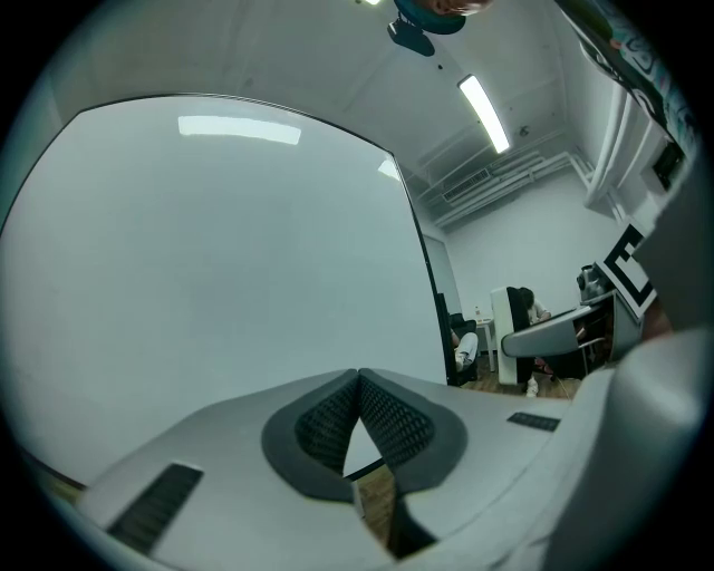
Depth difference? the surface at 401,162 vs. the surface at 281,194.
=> approximately 210.9 cm
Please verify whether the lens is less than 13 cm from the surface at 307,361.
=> no
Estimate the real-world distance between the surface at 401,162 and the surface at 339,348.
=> approximately 309.3 cm
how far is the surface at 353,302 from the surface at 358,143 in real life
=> approximately 52.1 cm
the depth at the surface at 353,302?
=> approximately 28.9 cm
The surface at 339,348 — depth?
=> approximately 25.4 cm
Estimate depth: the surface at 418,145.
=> approximately 206.0 cm
